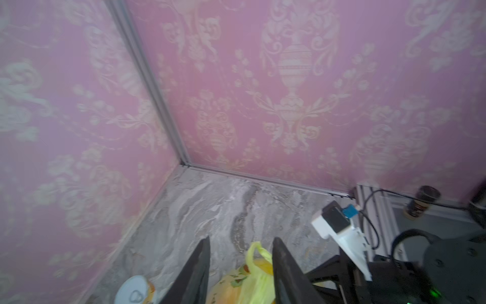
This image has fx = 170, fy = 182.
Counting only the direction the gripper points, the yellow-green plastic bag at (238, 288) is ahead of the jaw tips by 12.0 cm.
The side offset from the fingertips to the yellow-green plastic bag works out to 0.3 cm left.
